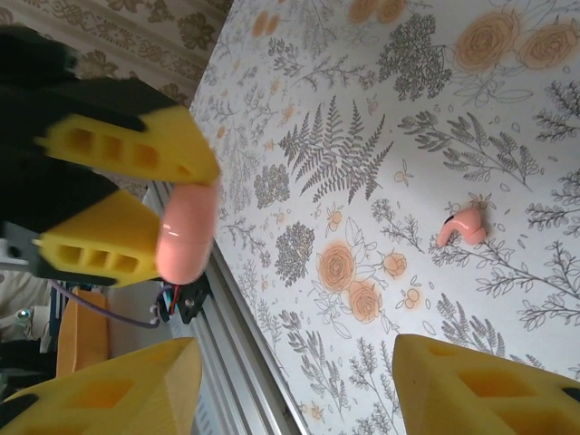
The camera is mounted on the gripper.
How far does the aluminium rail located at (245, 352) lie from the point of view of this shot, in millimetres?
377

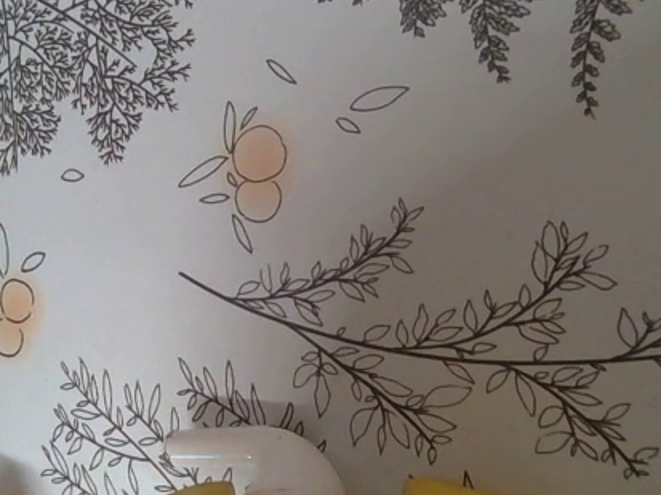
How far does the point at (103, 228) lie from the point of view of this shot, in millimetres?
118

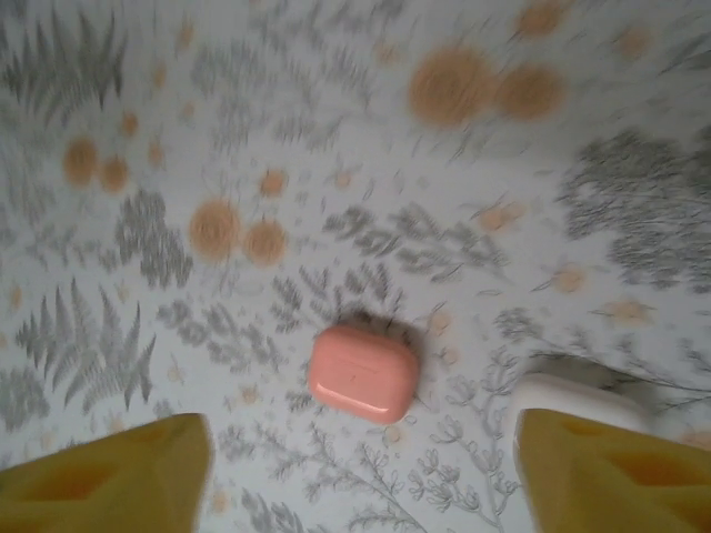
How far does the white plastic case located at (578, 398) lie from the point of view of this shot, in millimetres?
193

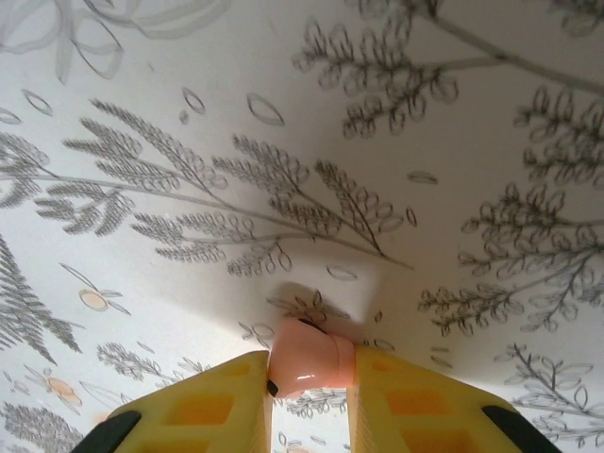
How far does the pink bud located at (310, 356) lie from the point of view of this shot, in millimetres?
81

